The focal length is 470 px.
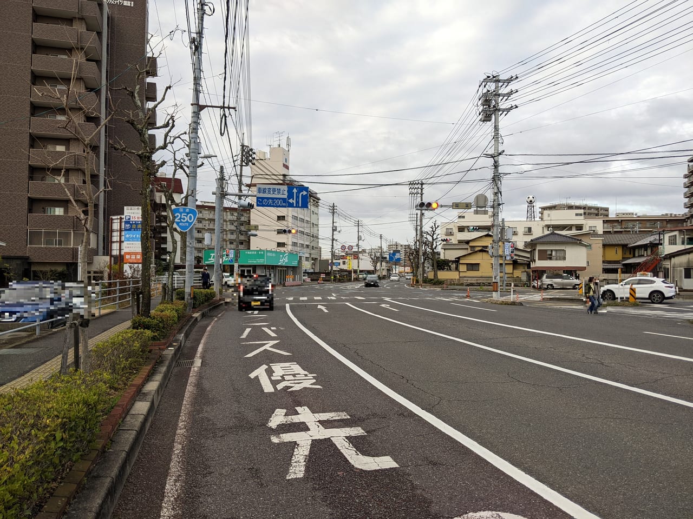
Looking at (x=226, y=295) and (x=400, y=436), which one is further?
(x=226, y=295)

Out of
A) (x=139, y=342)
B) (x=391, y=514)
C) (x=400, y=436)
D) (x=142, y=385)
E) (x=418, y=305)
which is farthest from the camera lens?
(x=418, y=305)

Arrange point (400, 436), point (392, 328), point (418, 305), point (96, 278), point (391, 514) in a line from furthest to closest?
1. point (96, 278)
2. point (418, 305)
3. point (392, 328)
4. point (400, 436)
5. point (391, 514)

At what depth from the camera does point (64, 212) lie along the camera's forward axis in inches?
1366

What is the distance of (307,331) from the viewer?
44.7 feet

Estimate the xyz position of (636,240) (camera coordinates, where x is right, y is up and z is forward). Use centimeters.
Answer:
(3825, 246, 6181)

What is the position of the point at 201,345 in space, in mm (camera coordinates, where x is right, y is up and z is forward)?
(-3464, -2065, 11227)

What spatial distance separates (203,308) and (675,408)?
18090 millimetres

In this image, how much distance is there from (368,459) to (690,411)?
407cm

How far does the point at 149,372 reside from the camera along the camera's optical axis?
279 inches

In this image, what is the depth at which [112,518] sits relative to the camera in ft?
11.0

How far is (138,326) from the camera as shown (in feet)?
32.0

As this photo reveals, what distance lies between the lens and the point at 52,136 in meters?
34.2

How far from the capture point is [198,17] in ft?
55.8

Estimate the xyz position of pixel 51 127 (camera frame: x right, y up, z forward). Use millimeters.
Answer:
(-21077, 9409, 33500)

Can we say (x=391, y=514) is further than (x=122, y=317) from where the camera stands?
No

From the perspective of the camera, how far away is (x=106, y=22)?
3797 centimetres

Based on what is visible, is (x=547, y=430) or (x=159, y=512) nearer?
(x=159, y=512)

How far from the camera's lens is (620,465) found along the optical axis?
4.02 metres

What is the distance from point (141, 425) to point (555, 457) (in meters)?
4.07

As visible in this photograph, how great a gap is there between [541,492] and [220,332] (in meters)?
11.5

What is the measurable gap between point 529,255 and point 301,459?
6591cm

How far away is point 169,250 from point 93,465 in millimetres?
72602
